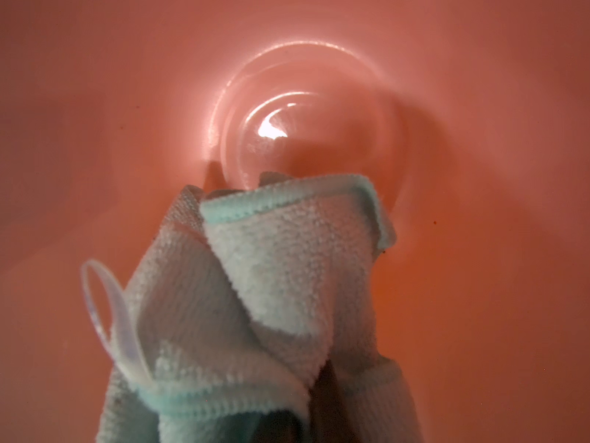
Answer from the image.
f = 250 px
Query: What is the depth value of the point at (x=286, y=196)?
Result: 7.2cm
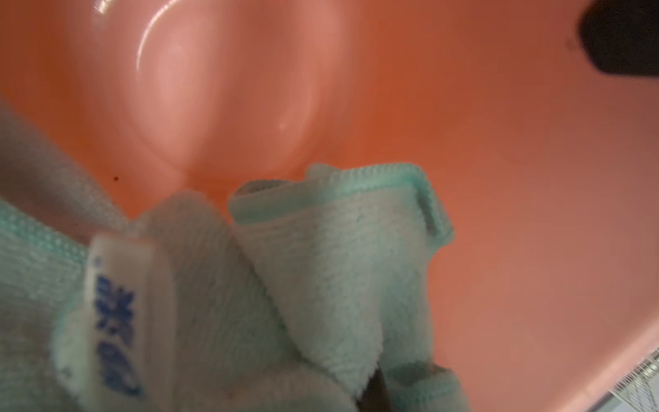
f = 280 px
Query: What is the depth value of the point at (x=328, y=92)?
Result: 17.7cm
